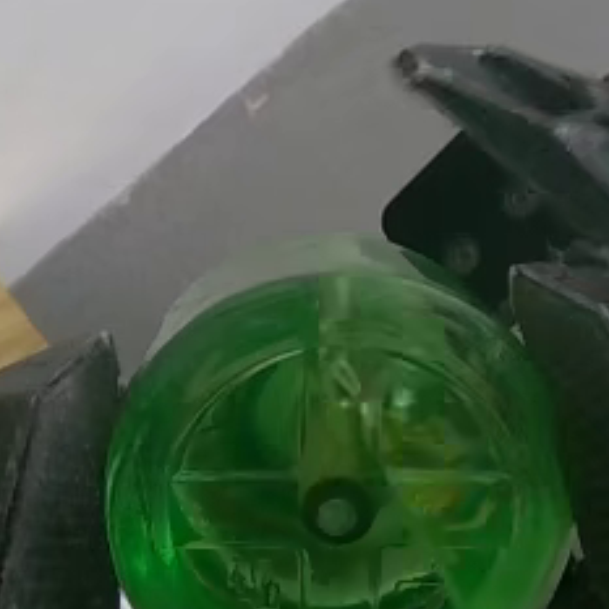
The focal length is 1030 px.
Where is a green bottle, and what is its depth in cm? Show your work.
Location: (343, 524)
Opposite edges: (107, 525), (553, 438)
Size in the image = sqrt((553 - 107)^2 + (525 - 438)^2) = 454 px
Actual size ≈ 4.2 cm
Depth = focal length * actual size / size in the image = 1030 * 4.2 / 454 = 9.5 cm
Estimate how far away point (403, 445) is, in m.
0.09
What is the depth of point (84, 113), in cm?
55.9
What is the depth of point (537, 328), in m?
0.10
